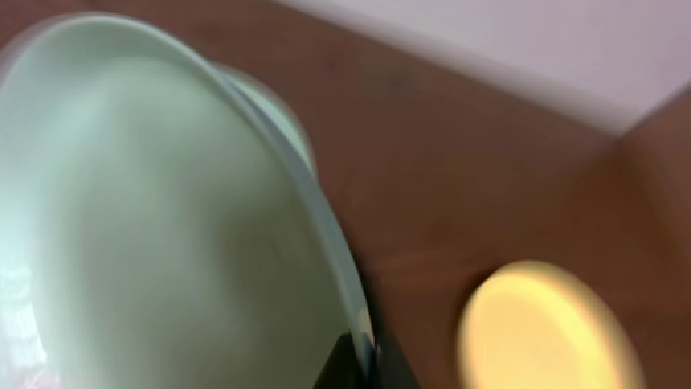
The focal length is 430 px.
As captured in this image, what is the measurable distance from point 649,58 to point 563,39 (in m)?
0.141

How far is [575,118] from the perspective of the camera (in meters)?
0.647

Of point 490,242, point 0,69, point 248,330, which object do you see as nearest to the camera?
point 248,330

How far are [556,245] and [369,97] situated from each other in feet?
0.881

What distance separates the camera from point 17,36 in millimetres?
355

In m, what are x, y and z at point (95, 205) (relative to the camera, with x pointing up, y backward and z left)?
(-0.004, -0.134, 0.077)

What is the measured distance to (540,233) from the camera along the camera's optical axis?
1.564ft

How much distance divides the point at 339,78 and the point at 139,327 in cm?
39.2

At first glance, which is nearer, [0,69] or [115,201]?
[115,201]

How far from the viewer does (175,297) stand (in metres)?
0.126

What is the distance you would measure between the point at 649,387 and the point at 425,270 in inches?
10.48

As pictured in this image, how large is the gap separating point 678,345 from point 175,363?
1.827 ft

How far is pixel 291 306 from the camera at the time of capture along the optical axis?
107 millimetres

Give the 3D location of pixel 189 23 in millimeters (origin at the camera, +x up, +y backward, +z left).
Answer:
(171, -437, 155)

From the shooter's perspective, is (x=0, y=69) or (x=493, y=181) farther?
(x=493, y=181)

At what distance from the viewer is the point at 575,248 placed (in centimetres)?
48.8

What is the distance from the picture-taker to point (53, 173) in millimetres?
137

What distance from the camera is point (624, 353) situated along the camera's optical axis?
1.399 ft

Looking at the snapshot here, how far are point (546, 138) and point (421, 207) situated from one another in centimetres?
26.7

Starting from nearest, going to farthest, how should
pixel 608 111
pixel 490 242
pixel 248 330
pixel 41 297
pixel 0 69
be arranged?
pixel 248 330
pixel 41 297
pixel 0 69
pixel 490 242
pixel 608 111

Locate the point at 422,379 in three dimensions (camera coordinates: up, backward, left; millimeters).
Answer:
(-146, -332, -61)

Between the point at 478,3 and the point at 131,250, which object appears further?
the point at 478,3

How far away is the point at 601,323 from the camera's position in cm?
43.6
